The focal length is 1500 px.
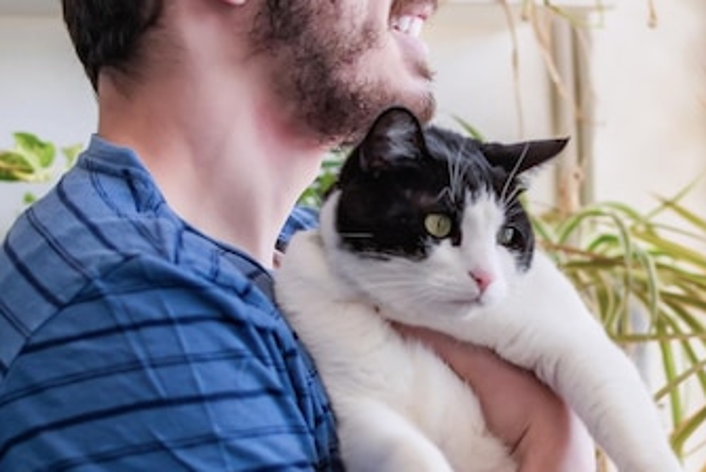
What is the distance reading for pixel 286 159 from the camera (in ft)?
4.05

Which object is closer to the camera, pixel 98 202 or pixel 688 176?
pixel 98 202

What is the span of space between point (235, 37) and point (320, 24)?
71 millimetres

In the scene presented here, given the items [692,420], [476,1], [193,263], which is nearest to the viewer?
[193,263]

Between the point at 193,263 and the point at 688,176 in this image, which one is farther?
the point at 688,176

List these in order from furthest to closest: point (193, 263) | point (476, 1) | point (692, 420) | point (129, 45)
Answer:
point (476, 1)
point (692, 420)
point (129, 45)
point (193, 263)

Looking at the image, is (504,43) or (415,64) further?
(504,43)

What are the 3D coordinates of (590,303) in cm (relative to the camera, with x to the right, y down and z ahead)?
(32, 9, 200)

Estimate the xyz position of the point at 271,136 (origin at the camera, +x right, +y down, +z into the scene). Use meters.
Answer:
(-0.07, -0.08, 1.22)

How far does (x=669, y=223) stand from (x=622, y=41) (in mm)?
307

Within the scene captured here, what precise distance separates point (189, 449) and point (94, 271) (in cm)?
13

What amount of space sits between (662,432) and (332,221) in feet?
1.01

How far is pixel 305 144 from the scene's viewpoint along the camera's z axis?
1243 millimetres

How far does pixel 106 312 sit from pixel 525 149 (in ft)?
1.35

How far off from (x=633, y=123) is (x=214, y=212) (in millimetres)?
1337

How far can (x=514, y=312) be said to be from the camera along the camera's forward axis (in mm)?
1159

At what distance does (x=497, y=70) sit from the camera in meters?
2.38

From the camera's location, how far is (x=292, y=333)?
1145mm

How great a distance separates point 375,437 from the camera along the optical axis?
1.04 metres

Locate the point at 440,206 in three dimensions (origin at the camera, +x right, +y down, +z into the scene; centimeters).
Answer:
(7, -2, 115)

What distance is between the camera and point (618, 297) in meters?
1.98

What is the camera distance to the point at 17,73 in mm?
2105

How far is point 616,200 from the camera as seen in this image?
2399 millimetres
